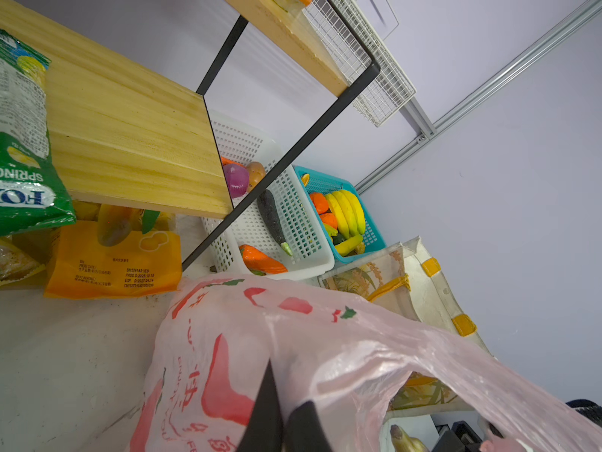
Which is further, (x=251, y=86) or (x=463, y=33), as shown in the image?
(x=463, y=33)

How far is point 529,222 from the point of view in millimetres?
698

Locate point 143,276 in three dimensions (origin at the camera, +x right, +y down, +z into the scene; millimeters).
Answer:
(-188, 56, 293)

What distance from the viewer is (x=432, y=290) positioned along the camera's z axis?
0.645m

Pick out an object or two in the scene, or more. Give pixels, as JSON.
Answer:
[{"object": "pink bag", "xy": [322, 352]}]

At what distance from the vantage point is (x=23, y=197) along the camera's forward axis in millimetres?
139

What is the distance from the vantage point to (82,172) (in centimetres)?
19.0

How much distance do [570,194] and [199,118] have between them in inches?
33.68

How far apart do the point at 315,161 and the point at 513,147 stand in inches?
21.43

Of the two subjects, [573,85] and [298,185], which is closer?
[298,185]

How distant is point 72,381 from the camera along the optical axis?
0.827 ft

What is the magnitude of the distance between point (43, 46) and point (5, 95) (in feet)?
0.388

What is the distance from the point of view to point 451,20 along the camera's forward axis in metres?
0.557

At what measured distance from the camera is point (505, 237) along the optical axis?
72.4cm

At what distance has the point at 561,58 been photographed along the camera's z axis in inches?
26.87

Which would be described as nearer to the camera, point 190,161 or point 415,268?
point 190,161

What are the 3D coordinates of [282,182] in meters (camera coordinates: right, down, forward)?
(-0.048, -0.100, 0.629)

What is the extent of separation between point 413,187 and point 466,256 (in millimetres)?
256
